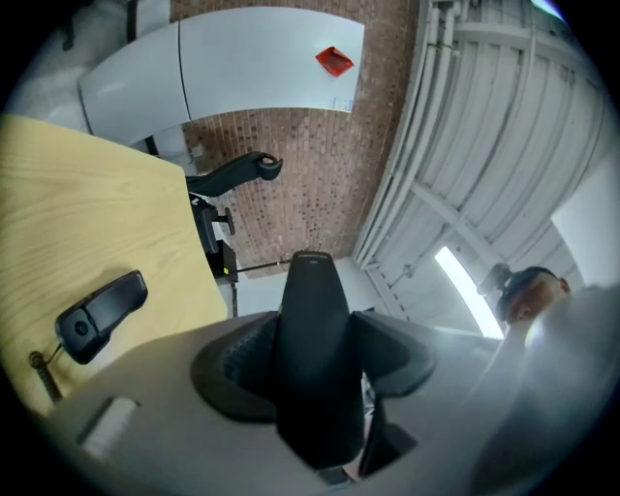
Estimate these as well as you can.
Q: From the camera, how far is pixel (250, 259)?
A: Maybe 2.22 metres.
Q: What's the camera's distance to the brick wall at (299, 193)?
A: I'd say 1.63 metres.
Q: Would you say pixel (307, 205) or pixel (227, 268) is farther from the camera?
A: Pixel (307, 205) is further away.
Q: Say which is nearer to the lens: pixel (386, 186) or pixel (232, 314).
A: The nearer one is pixel (386, 186).
